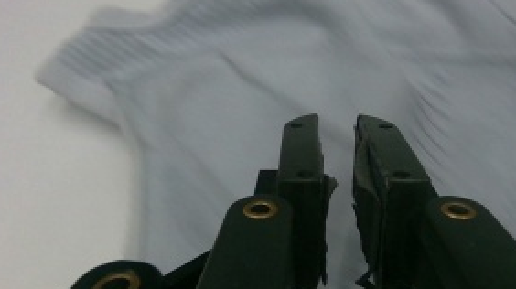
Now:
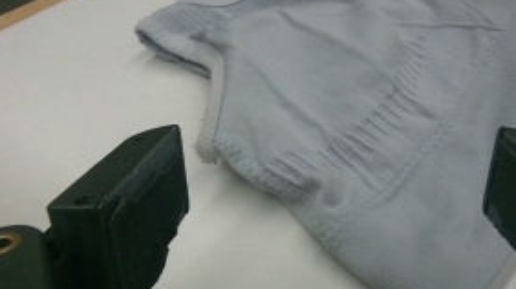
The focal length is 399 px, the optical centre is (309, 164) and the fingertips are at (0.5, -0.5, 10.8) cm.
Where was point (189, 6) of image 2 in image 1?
[102, 34]
